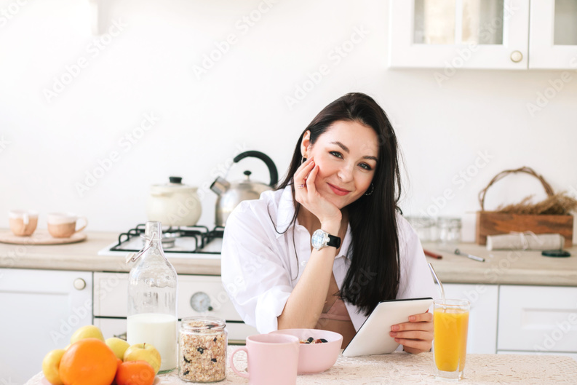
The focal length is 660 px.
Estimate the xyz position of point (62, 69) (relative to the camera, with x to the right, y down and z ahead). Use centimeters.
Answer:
(-94, -51, 273)

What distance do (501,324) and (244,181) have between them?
3.35 feet

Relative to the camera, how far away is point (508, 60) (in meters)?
2.38

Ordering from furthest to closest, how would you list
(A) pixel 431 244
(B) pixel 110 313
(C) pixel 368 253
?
(A) pixel 431 244
(B) pixel 110 313
(C) pixel 368 253

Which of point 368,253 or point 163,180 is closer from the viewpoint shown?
point 368,253

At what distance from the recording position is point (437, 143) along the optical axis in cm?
270

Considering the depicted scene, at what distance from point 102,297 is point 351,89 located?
1.28 m

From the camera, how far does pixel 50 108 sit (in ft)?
8.99

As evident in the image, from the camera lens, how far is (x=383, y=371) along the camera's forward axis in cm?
121

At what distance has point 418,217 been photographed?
2635 millimetres

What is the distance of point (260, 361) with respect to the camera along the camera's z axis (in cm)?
104

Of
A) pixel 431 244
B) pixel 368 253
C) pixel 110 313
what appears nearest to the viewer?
pixel 368 253

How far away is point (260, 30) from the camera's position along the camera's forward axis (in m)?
2.68

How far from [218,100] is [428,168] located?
91 cm

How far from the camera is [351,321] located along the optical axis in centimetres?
167

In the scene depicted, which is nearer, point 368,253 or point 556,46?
point 368,253

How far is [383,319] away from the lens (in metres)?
1.27

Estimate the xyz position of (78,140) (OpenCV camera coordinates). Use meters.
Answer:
(-0.88, -0.22, 2.75)

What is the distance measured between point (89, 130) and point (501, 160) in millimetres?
1711

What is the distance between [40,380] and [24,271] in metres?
1.23

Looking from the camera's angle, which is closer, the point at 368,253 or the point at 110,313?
the point at 368,253

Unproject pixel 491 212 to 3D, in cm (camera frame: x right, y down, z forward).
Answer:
(79, 8, 259)

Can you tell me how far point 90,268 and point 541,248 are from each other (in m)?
1.63
